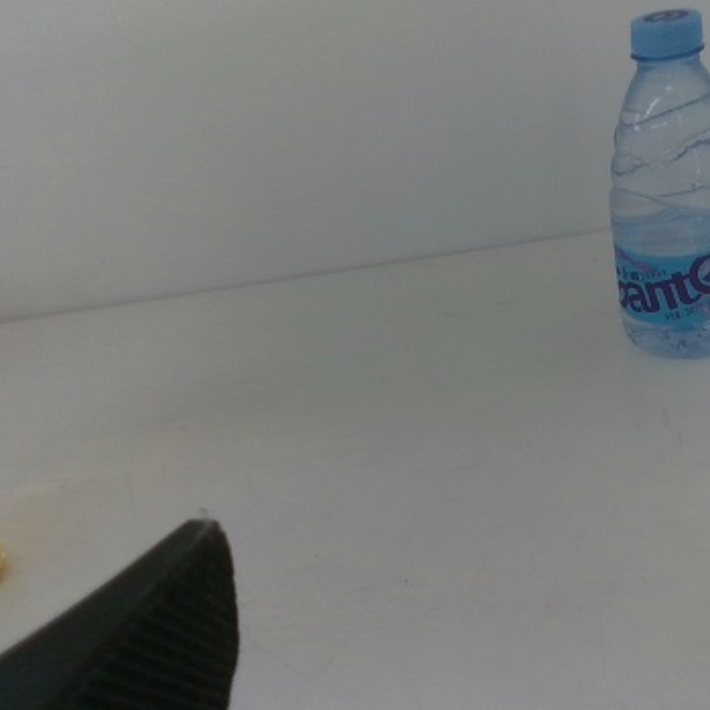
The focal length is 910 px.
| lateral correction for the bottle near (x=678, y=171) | right |
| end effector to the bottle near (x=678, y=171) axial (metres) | 0.33 |
